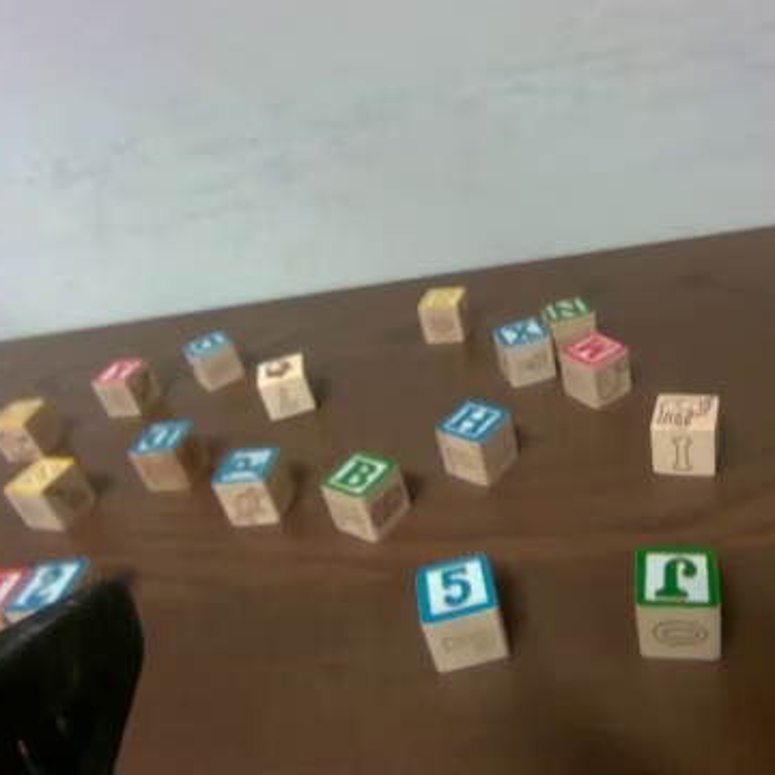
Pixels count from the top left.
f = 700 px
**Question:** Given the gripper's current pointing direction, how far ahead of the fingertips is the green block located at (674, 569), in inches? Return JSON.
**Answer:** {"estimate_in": 5.5}

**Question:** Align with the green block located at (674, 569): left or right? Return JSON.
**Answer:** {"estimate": "right"}

